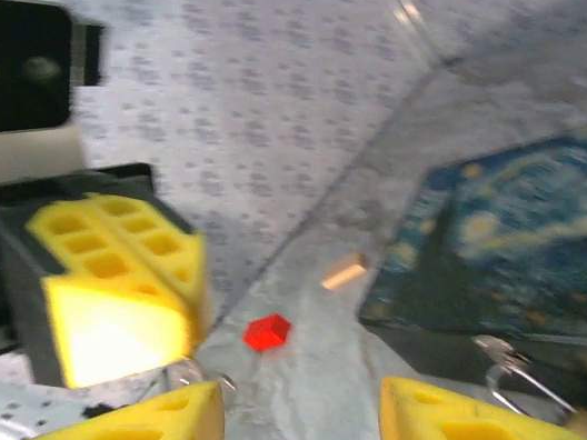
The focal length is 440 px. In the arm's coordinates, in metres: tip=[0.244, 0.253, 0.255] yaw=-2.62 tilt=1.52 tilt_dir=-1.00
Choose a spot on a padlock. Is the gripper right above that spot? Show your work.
Padlock: pixel (576, 416)
Spot straight below the gripper: below the image
Gap right in the image ≈ 0.032 m
Gap up in the image ≈ 0.107 m
Image right, in the arm's axes = (cos(yaw), sin(yaw)) = (cos(-2.62), sin(-2.62)) = (-0.867, -0.498)
Image up, in the arm's axes = (-sin(yaw), cos(yaw)) = (0.498, -0.867)
Move = gap right * image right + gap up * image up = 0.032 * (-0.867, -0.498) + 0.107 * (0.498, -0.867) = (0.026, -0.109) m
Goal = tip + move = (0.244, 0.253) + (0.026, -0.109) = (0.270, 0.144) m
Length of the move = sqrt(0.026^2 + (-0.109)^2) = 0.112 m
Lined up (within 0.02 m)? 0.112 >= 0.02, so no
